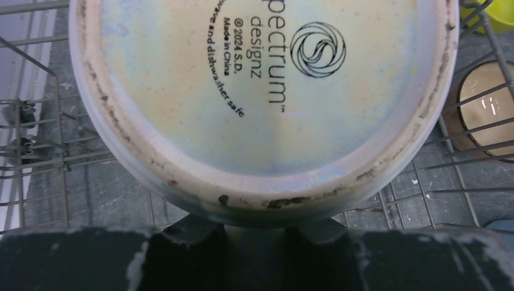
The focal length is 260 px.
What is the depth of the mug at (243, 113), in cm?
6.5
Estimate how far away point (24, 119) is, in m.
0.307
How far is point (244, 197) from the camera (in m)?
0.062
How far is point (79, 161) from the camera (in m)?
0.325
